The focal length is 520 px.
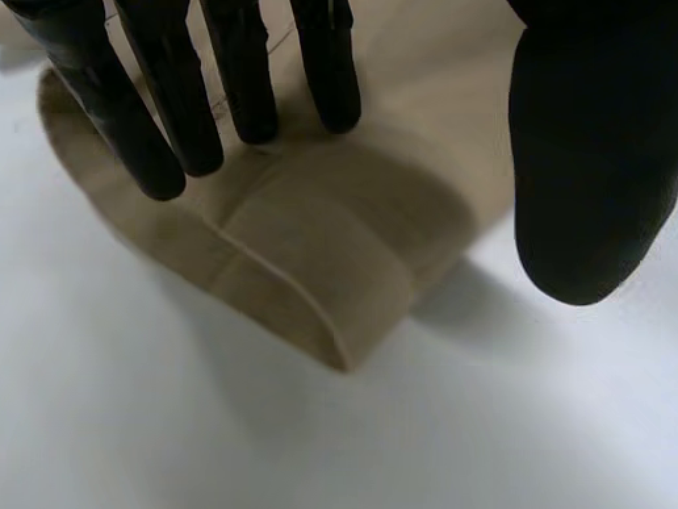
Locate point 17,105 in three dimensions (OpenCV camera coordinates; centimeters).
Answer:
(-16.3, -7.6, 25.7)

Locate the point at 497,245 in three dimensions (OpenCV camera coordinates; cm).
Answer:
(5.5, -0.3, 18.0)

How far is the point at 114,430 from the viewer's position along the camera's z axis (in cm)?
16.6

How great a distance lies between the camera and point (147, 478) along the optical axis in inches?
6.20

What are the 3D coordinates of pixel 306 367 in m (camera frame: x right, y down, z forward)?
(-0.011, 0.037, 0.167)

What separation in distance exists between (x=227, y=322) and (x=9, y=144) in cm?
15.8

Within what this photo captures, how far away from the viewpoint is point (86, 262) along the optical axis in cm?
20.2

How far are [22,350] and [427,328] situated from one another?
5.76 inches

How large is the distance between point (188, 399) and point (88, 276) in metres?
0.068

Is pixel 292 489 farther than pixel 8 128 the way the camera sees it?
No

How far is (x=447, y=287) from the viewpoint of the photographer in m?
0.174

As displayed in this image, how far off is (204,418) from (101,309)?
59 mm

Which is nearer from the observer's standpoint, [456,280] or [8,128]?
[456,280]

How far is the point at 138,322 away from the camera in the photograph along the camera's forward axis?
0.598 ft

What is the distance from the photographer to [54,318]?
188mm

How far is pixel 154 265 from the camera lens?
192 millimetres

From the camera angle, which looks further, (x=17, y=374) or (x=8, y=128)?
(x=8, y=128)

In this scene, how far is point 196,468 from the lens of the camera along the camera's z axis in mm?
158

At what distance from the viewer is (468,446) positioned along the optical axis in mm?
152

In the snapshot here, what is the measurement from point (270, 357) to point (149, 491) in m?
0.055
